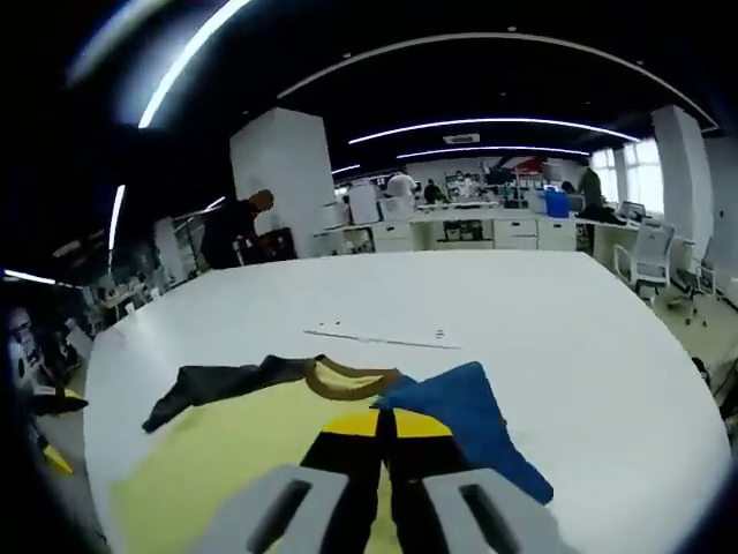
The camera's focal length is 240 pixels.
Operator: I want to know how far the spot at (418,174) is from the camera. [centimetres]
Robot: Approximately 559.5 cm.
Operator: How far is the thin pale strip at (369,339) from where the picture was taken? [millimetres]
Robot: 408 mm.
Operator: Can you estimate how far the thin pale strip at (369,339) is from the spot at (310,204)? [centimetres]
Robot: approx 298.4 cm
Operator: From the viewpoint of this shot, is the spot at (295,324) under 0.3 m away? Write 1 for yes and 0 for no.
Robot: 0
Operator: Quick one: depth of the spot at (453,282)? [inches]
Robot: The depth is 23.6 in.
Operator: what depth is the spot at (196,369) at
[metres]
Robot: The depth is 0.312 m.
